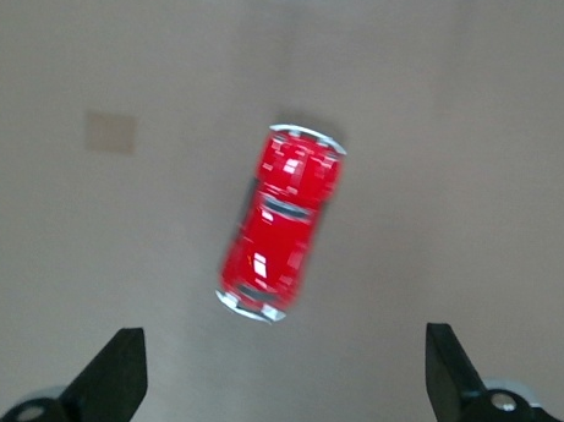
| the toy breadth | 4.1 centimeters |
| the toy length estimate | 11.6 centimeters |
